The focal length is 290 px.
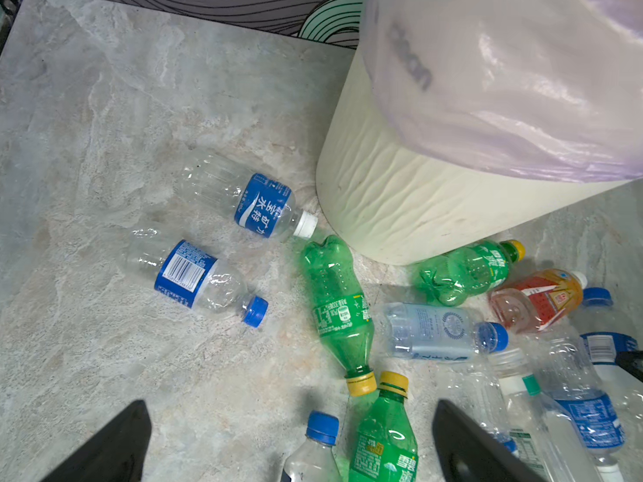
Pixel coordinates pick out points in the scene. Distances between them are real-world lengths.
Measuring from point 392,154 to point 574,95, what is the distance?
11.6cm

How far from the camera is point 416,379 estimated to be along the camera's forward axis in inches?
14.75

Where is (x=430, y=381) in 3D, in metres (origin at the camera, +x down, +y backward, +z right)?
(0.162, -0.378, 0.132)

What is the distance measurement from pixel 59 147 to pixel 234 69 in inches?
10.24

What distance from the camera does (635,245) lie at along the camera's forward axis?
573mm

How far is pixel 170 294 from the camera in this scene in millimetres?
280

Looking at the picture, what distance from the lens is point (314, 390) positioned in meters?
0.332

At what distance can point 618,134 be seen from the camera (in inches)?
5.95

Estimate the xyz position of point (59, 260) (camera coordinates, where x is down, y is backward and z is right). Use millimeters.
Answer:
(20, -291, -286)

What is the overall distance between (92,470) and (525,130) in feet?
0.709

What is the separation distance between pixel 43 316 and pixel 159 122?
25.5 cm

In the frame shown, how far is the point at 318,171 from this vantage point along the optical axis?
0.403 m

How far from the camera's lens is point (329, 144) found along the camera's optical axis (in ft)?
1.161

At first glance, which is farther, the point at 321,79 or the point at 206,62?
the point at 321,79

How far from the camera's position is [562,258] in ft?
1.684

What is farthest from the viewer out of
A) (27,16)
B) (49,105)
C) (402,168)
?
(27,16)

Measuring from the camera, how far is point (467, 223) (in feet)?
0.897

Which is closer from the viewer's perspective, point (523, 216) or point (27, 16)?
point (523, 216)

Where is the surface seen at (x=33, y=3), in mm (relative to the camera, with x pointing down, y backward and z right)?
(-315, -376, -407)

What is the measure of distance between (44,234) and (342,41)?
541mm

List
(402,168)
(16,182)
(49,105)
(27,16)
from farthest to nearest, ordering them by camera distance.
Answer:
(27,16), (49,105), (16,182), (402,168)

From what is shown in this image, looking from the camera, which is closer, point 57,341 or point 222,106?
point 57,341

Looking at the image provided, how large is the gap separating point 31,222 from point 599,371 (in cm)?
72.5
